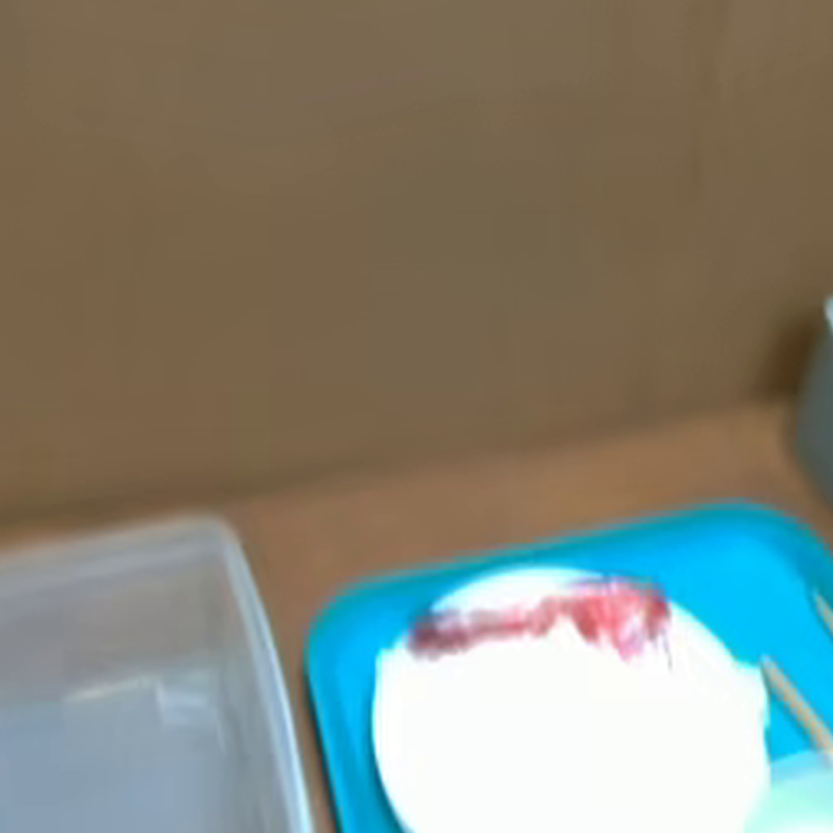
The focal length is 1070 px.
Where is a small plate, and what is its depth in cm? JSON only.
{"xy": [571, 795], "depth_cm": 50.6}
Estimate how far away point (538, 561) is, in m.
0.633
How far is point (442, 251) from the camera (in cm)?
60.5
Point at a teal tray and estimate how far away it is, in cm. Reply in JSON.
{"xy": [732, 558], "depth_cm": 64.2}
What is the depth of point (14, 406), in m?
0.585
